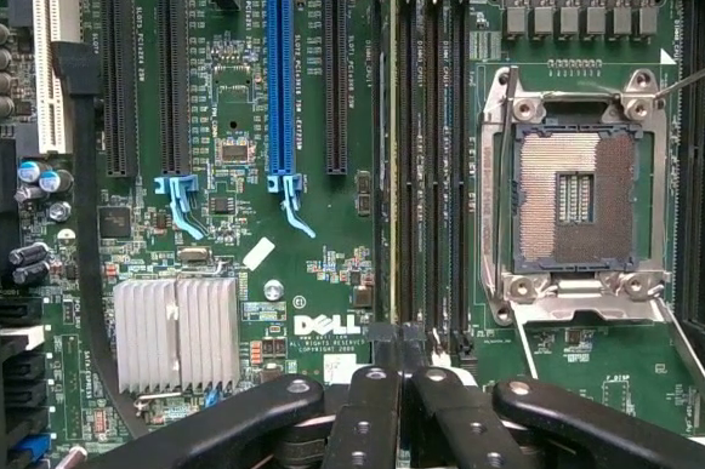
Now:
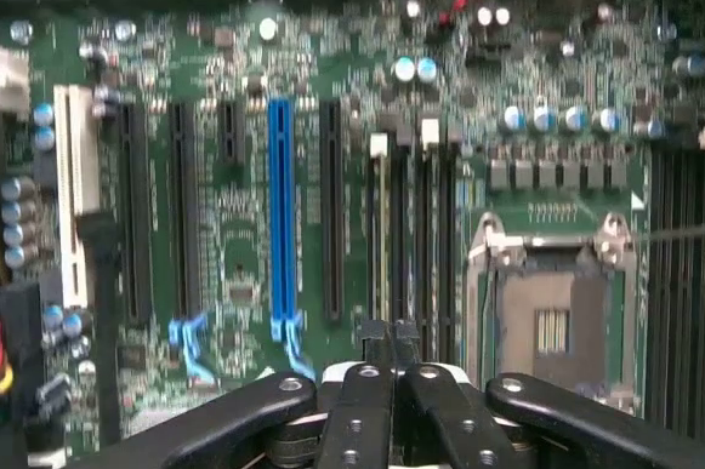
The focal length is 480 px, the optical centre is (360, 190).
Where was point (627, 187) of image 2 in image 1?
[657, 37]
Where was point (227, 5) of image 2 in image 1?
out of view
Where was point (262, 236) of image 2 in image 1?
[258, 92]
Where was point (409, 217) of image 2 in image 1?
[418, 67]
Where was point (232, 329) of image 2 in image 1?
[225, 192]
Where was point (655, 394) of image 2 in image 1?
[687, 268]
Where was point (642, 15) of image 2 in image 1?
out of view
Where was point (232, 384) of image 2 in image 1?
[224, 252]
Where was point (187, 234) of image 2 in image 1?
[176, 83]
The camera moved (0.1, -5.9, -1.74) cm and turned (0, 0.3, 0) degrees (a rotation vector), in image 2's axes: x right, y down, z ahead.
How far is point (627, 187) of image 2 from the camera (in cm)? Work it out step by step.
Match in image 1: (657, 37)
Lens distortion: small
With the camera's turn undone = (657, 37) rotated by (0, -0.3, 0) degrees = (654, 37)
Parallax in y = 37 - 187 = -150 px
Pixels from centre = 37 - 190 = -153 px
Depth = (focal length * move down - pixels from centre * move ahead) / parallax = (480 * (-5.9) - (-153) * (-1.74)) / (-150) = (-2832 - 266.22) / (-150) = -3098.22 / (-150) = 20.7 cm
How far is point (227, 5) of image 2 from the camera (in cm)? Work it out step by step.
Match in image 1: out of view, so can't triangulate
Depth by eye ≈ 19.8 cm
